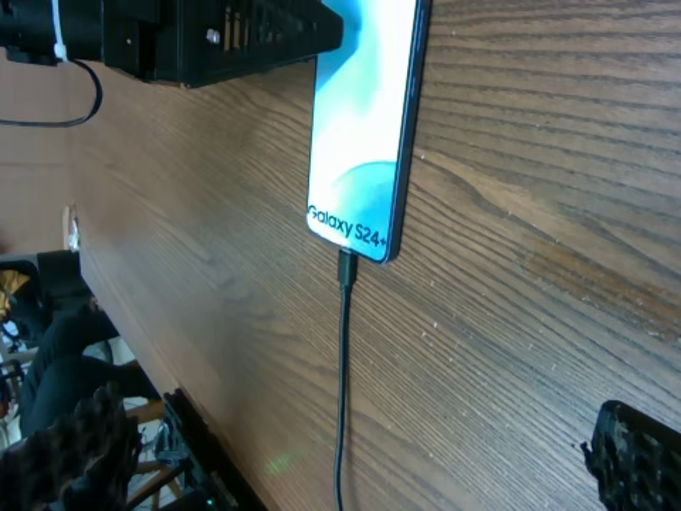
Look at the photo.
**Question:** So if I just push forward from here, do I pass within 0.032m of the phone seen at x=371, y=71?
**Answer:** No

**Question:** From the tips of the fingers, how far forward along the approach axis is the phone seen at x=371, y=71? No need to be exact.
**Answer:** 18cm

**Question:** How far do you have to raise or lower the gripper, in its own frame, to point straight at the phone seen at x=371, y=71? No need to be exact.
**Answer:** Up 6cm

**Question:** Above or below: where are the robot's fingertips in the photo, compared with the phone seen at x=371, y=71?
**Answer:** Below

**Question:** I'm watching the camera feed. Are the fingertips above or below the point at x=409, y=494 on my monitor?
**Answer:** Above

